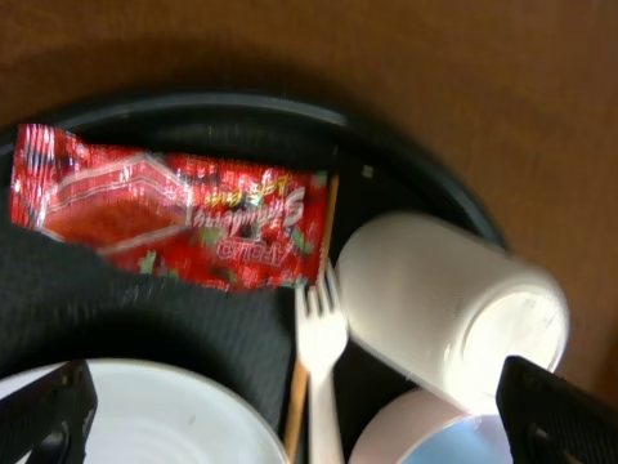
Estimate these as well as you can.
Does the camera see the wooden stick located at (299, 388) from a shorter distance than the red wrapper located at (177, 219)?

no

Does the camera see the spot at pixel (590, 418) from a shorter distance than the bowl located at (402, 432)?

yes

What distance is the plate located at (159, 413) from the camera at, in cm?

The plate located at (159, 413) sits about 19.4 cm away.

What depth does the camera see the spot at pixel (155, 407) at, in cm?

Maybe 19.3 cm.

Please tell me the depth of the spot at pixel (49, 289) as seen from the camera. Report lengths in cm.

Estimated at 17.7 cm.

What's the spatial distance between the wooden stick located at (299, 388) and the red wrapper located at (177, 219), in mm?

It's about 108 mm.

